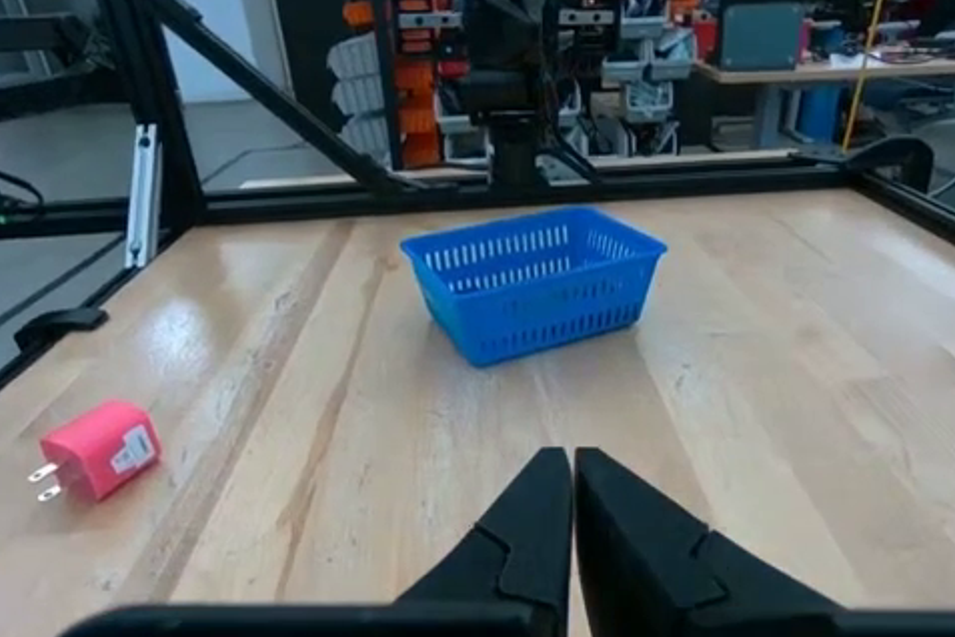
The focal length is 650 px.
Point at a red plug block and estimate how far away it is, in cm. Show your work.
Location: (105, 447)
Endpoints: (74, 422), (112, 492)
Size in pixels = √((112 − 74)² + (492 − 422)²) = 80 px
True size ≈ 3.9 cm
Distance from the camera = focal length × true size ÷ size in pixels = 650 × 3.9 ÷ 80 = 31.7 cm
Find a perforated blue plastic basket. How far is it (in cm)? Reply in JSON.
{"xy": [553, 251], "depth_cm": 50.7}
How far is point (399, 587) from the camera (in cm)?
26.9
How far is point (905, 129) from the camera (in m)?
3.113
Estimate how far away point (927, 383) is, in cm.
37.4
